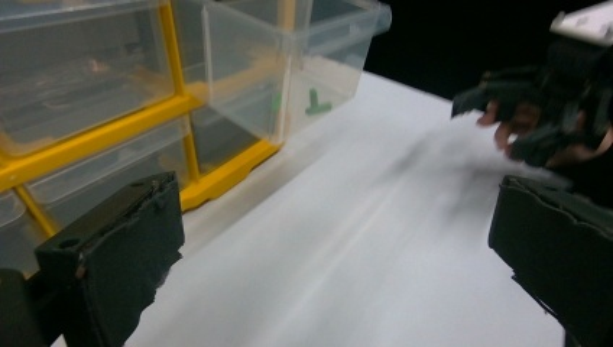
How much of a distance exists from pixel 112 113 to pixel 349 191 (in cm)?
24.4

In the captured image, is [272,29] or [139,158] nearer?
[272,29]

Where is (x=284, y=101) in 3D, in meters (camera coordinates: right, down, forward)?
(-0.014, -0.046, 0.202)

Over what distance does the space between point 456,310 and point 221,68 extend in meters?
0.27

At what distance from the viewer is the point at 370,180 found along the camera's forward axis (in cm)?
38.4

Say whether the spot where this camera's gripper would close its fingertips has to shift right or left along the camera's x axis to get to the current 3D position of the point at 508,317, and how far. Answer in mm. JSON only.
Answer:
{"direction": "right", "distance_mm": 164}

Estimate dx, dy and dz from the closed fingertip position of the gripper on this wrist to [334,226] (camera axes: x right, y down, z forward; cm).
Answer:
(1.9, 4.7, 21.1)

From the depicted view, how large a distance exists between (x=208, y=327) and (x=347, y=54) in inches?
9.09

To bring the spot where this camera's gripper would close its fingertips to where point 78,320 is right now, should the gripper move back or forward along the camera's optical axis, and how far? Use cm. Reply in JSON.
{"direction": "back", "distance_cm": 5.8}

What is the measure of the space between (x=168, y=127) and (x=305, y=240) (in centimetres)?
16.0

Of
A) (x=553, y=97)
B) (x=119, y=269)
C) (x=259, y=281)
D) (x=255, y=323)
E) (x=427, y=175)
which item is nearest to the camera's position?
(x=119, y=269)

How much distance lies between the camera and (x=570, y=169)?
0.40m

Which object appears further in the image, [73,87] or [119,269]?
[73,87]

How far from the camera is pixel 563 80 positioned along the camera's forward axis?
1.012ft

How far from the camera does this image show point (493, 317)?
26.6cm

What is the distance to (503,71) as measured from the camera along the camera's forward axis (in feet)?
1.13

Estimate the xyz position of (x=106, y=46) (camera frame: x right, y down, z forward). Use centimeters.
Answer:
(-12.5, -8.0, 19.5)

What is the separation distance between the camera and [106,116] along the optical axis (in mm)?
214

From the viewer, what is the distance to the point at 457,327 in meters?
0.26

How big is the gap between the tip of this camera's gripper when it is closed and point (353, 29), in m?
0.14

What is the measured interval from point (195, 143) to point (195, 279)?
4.77 inches

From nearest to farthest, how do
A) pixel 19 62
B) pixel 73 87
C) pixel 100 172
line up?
1. pixel 19 62
2. pixel 73 87
3. pixel 100 172

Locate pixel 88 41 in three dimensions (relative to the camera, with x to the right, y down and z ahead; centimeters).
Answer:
(-13.0, -7.9, 18.6)

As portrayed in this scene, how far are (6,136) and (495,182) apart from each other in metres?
0.47

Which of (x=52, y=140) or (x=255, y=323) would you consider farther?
(x=255, y=323)

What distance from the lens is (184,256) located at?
11.02 inches

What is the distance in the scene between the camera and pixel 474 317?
264 mm
